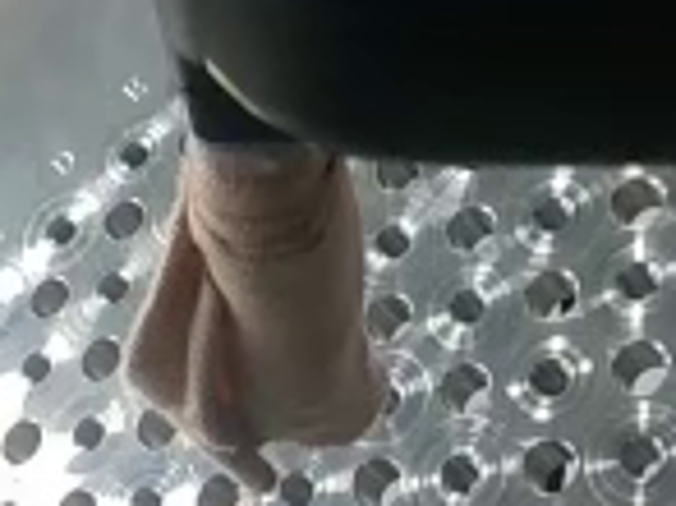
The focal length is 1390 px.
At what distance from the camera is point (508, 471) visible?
0.21 m

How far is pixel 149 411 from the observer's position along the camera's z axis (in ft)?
0.80

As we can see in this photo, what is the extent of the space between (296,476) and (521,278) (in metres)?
0.05

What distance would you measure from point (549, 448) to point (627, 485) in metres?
0.01

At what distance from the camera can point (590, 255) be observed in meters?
0.22

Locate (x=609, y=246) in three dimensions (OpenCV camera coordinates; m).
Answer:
(0.042, -0.001, 0.216)

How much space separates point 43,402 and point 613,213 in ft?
0.35

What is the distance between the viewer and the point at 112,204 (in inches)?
10.60

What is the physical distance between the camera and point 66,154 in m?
0.28

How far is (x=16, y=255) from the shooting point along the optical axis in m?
0.27

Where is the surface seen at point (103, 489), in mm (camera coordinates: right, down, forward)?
(-39, 40, 240)

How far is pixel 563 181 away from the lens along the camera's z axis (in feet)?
0.74

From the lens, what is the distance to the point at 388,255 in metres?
0.23

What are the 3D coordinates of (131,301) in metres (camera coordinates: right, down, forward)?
(-0.037, 0.009, 0.256)

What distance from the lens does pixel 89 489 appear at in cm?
24.2
